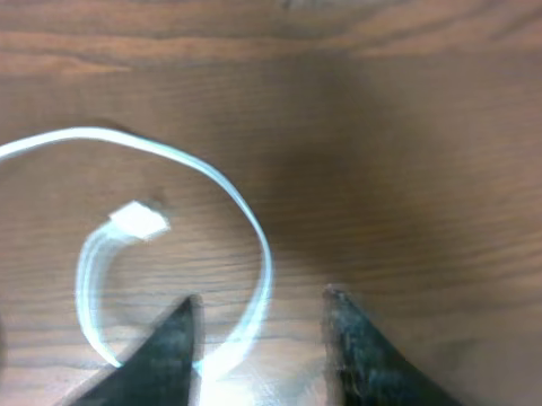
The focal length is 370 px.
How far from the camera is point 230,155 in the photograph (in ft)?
0.725

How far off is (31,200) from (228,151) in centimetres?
11.9

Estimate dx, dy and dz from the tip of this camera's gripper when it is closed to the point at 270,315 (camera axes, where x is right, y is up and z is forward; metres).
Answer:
(0.003, -0.029, 0.112)

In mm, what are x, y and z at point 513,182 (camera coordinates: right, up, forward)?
(151, 13, 233)

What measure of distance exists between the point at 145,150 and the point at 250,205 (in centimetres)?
7.1

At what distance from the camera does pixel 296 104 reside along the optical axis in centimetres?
23.0

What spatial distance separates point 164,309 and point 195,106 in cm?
12.2

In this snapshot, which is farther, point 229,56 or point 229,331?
point 229,56

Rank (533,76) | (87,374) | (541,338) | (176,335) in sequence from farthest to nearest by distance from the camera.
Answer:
(533,76) → (541,338) → (87,374) → (176,335)

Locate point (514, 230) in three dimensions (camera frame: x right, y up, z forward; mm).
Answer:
(148, -17, 227)

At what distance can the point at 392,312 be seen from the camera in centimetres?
21.3

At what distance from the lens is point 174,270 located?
207mm

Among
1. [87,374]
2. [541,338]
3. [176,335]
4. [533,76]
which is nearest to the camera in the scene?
[176,335]

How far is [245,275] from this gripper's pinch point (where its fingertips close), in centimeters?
11.6

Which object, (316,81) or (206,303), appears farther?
(316,81)

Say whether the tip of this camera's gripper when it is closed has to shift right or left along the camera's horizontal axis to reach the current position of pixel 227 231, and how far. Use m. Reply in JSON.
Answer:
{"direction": "left", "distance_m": 0.022}

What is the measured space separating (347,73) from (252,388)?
197 mm

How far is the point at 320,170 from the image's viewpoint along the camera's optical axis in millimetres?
224

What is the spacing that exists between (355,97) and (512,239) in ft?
0.423

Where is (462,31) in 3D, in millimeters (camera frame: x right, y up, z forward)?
(128, 116, 248)

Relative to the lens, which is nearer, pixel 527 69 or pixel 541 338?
pixel 541 338

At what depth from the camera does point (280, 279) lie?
0.692 ft

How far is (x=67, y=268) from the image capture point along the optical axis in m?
0.202

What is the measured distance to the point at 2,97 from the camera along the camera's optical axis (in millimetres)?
216

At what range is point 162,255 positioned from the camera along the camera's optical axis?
20.8 centimetres

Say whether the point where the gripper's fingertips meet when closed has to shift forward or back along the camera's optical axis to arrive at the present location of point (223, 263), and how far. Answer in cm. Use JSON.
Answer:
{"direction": "forward", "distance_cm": 11.5}

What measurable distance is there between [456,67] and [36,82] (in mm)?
268
